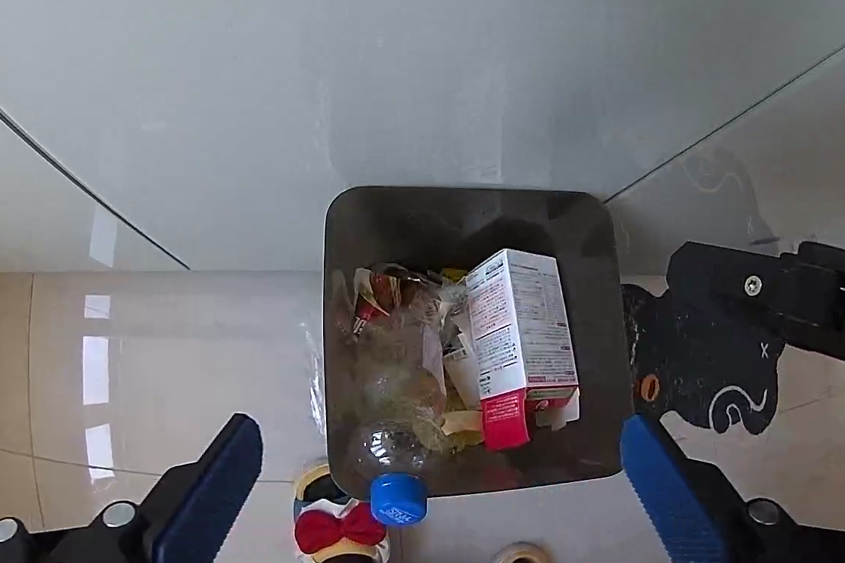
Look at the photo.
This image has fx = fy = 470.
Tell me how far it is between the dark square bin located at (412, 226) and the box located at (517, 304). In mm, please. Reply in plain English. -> Straight-line distance, the dark square bin located at (412, 226) to the box located at (517, 304): 100mm.
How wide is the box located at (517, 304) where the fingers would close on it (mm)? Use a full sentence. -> The box located at (517, 304) has a width of 75mm.
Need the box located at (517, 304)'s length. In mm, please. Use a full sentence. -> The estimate for the length of the box located at (517, 304) is 126mm.
